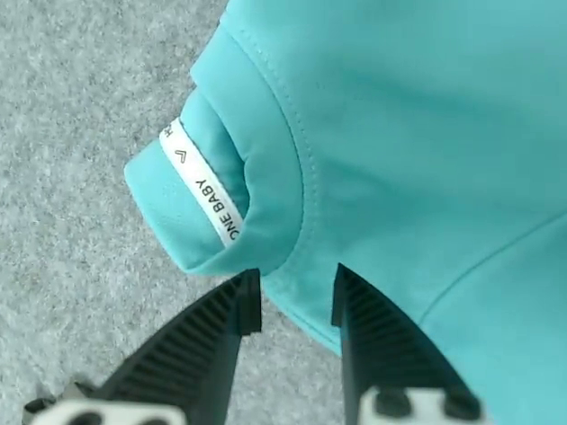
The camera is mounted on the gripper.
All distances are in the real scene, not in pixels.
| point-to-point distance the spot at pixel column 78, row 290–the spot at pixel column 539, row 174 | 8 inches |
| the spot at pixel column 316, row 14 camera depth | 5 inches |
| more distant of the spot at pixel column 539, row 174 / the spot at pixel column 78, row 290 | the spot at pixel column 78, row 290 |
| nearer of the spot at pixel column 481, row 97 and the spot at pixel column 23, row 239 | the spot at pixel column 481, row 97 |
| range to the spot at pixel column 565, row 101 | 5 inches |
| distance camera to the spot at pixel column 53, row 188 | 8 inches |
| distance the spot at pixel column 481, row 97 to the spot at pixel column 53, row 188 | 8 inches |
